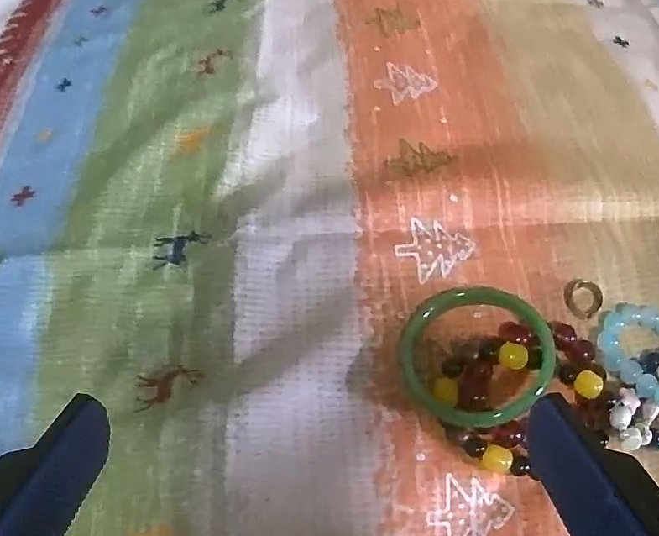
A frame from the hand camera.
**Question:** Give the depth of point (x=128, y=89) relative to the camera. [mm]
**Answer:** About 352 mm

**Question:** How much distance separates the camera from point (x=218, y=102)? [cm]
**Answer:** About 33.3 cm

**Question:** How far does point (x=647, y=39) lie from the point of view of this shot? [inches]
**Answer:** About 13.5 in

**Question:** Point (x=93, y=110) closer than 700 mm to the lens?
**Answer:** Yep

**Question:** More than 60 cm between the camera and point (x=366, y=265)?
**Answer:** Nope

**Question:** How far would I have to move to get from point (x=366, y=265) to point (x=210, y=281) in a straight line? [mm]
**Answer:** About 82 mm

